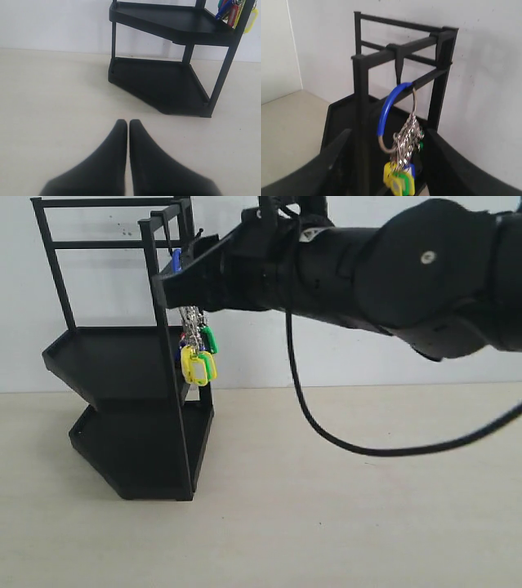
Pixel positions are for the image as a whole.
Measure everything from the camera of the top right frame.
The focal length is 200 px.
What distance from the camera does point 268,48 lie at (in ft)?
2.417

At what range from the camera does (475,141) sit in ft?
1.551

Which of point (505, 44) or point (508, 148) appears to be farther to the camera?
point (508, 148)

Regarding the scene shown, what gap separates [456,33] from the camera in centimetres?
31.1

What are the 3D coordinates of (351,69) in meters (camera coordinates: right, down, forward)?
(-0.128, -0.062, 0.642)

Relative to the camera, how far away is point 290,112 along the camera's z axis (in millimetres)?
776

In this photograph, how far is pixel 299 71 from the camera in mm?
854

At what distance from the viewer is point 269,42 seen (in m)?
0.732

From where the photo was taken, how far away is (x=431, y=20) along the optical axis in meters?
0.428

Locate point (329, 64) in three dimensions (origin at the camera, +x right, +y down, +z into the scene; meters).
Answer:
(-0.213, -0.084, 0.703)

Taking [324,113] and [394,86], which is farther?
[324,113]

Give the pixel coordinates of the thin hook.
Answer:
(398, 67)

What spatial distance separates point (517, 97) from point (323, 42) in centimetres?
57.8

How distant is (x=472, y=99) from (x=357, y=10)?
36.5cm

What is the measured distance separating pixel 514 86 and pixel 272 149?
0.649 m

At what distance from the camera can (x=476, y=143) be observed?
473 mm

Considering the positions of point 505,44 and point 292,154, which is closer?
point 505,44

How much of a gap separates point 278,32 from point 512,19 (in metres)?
0.738
